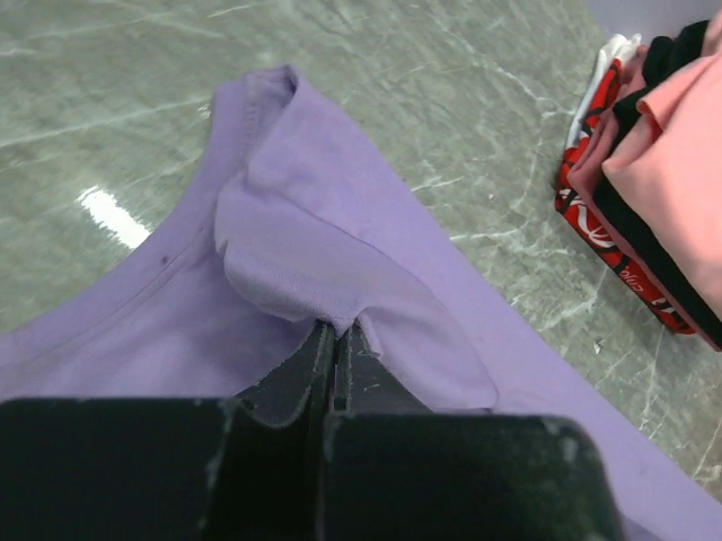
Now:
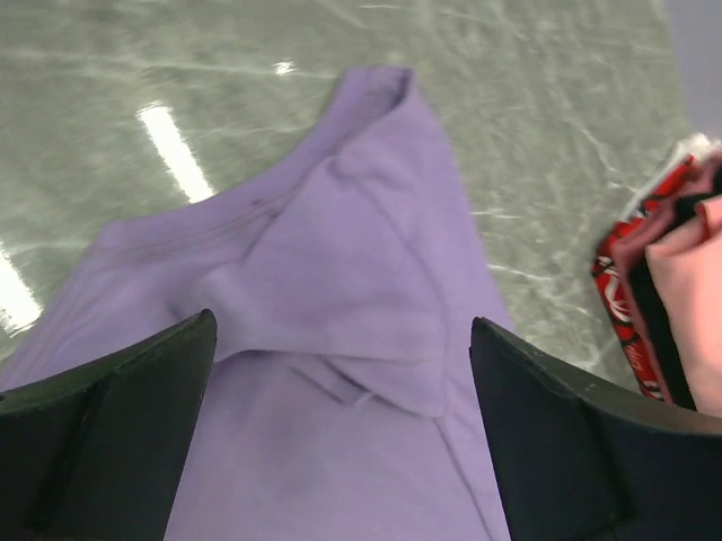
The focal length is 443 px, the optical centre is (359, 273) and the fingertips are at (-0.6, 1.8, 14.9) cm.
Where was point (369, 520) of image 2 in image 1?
out of view
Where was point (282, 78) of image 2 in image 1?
[147, 117]
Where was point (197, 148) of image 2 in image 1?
[72, 222]
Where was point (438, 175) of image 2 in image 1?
[358, 162]
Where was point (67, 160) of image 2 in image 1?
out of view
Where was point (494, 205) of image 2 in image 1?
[431, 175]
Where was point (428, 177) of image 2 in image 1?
[350, 165]
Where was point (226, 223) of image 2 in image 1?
[136, 295]
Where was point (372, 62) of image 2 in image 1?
[244, 70]
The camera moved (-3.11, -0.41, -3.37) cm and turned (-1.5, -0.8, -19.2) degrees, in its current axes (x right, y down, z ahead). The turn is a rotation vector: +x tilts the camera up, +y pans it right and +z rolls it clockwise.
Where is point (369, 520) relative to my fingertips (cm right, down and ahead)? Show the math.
Same point in image 1: out of view, so can't triangulate
Depth by eye ≈ 33.1 cm
Right of the camera ≈ 0.8 cm
Down from the camera ≈ 18.7 cm
From the fingertips = (right, down, depth) - fingertips = (0.8, 18.7, 33.1) - (-0.6, 1.8, 14.9) = (1.4, 16.9, 18.2) cm
Would closing now pinch that exact spot? no
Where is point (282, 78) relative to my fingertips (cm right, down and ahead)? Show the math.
Same point in image 1: (147, 117)
Lens distortion: small
Without the rotation = (147, 117) rotated by (1.5, 0.8, 19.2) degrees = (217, 44)
Disparity in x = 217 - 282 = -65 px
Pixels from centre = 217 - 359 = -142 px
Depth = (focal length * move right - pixels from centre * move ahead) / disparity = (443 * (-3.11) - (-142) * (-3.37)) / (-65) = (-1377.73 - 478.54) / (-65) = -1856.27 / (-65) = 28.6 cm
Right of the camera = (x - centre x) * depth / focal length = (282 - 359) * 28.6 / 443 = -5.0 cm
Down from the camera = (y - centre y) * depth / focal length = (78 - 273) * 28.6 / 443 = -12.6 cm
From the fingertips = (right, down, depth) - fingertips = (-5.0, -12.6, 28.6) - (-0.6, 1.8, 14.9) = (-4.4, -14.4, 13.7) cm
Would closing now pinch that exact spot? no
